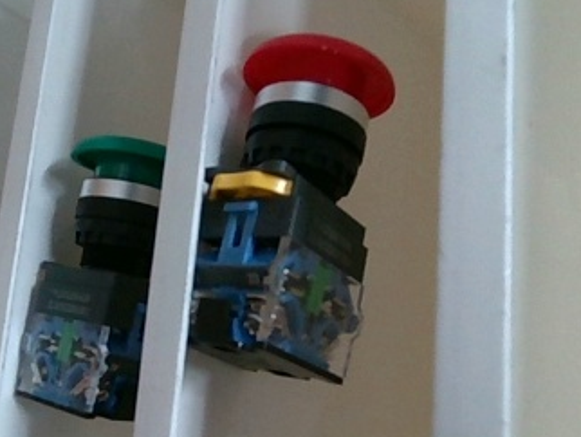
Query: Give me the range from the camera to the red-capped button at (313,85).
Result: Looks like 15.7 cm.
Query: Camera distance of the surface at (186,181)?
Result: I'd estimate 15.0 cm.
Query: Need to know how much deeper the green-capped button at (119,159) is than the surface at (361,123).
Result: 3.2 cm, approximately.
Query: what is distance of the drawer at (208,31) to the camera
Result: Maybe 15.9 cm.
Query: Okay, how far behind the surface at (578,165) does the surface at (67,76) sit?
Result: I'd say 3.3 cm.
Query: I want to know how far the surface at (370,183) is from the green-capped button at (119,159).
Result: I get 7.1 cm.
